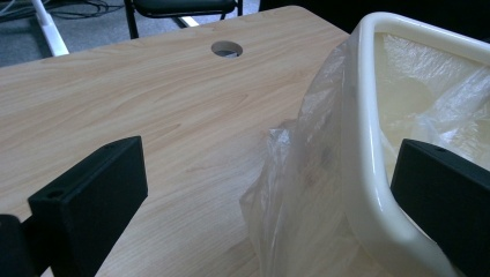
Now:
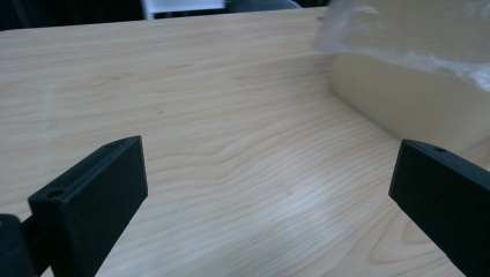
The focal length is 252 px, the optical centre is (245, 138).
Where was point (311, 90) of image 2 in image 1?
[169, 251]
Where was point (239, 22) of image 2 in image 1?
[96, 73]
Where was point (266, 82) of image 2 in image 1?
hidden
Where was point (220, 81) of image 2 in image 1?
hidden
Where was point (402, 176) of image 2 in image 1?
on the gripper
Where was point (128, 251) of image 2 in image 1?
out of view
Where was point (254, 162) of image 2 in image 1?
out of view
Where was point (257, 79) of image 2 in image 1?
hidden
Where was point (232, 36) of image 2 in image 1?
[76, 113]
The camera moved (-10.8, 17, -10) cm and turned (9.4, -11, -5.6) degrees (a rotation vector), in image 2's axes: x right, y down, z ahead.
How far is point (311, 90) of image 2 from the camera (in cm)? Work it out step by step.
In image 1: (169, 251)
Lens distortion: small
Without the rotation = (169, 251) rotated by (-9.4, 11, 5.6) degrees = (202, 292)
Shift in y = 292 - 90 = 202 px
Pixels from centre = 292 - 138 = 154 px
Depth = (focal length * move down - pixels from centre * move ahead) / shift = (252 * 17 - 154 * (-10)) / 202 = (4284 - (-1540)) / 202 = 5824 / 202 = 28.8 cm
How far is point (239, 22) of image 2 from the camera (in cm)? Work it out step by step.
In image 1: (96, 73)
Lens distortion: small
Without the rotation = (96, 73) rotated by (-9.4, 11, 5.6) degrees = (163, 109)
Shift in y = 109 - 22 = 87 px
Pixels from centre = 109 - 138 = -29 px
Depth = (focal length * move down - pixels from centre * move ahead) / shift = (252 * 17 - (-29) * (-10)) / 87 = (4284 - 290) / 87 = 3994 / 87 = 45.9 cm
